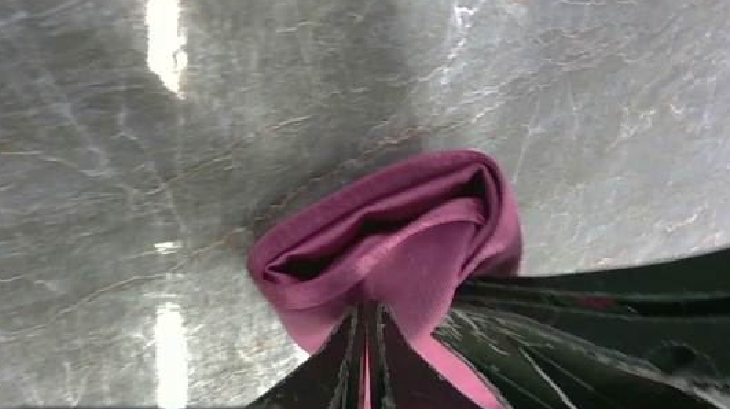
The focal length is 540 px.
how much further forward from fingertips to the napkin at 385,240 0.013 metres
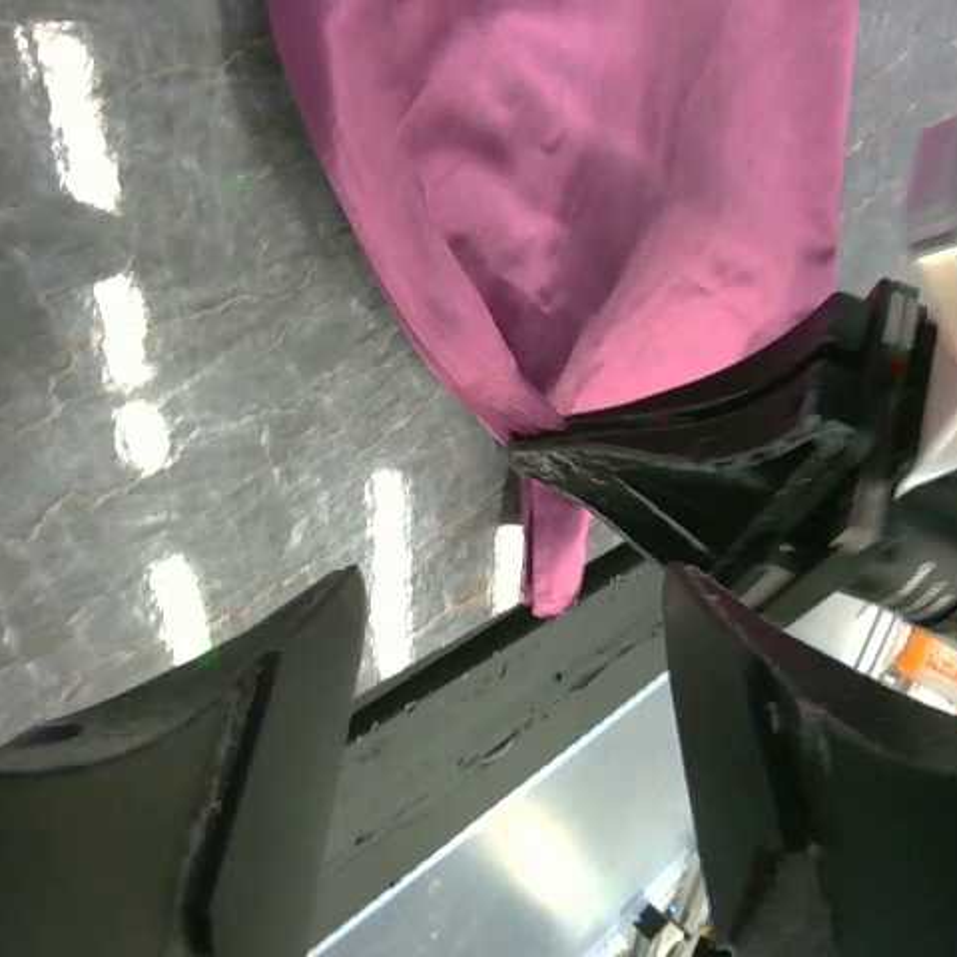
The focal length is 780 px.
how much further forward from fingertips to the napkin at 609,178 0.165 metres
